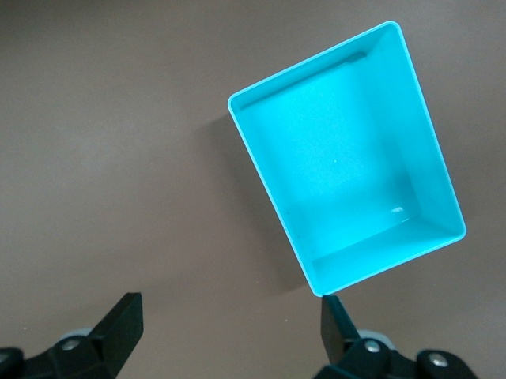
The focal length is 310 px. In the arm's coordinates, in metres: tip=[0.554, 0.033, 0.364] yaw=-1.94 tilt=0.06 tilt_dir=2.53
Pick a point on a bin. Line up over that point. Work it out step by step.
Bin: pixel (261, 147)
Spot straight below the gripper: (249, 189)
Error right in the picture ≈ 0.021 m
Error up in the picture ≈ 0.070 m
Picture right, in the arm's axes = (cos(yaw), sin(yaw)) = (cos(-1.94), sin(-1.94)) = (-0.361, -0.933)
Picture up, in the arm's axes = (-sin(yaw), cos(yaw)) = (0.933, -0.361)
Move = error right × picture right + error up × picture up = 0.021 × (-0.361, -0.933) + 0.070 × (0.933, -0.361) = (0.058, -0.045) m
Goal = tip + move = (0.554, 0.033) + (0.058, -0.045) = (0.612, -0.012) m
Length of the move = √(0.058² + (-0.045)²) = 0.073 m
Lined up before the move (within 0.02 m)? 0.073 ≥ 0.02, so no
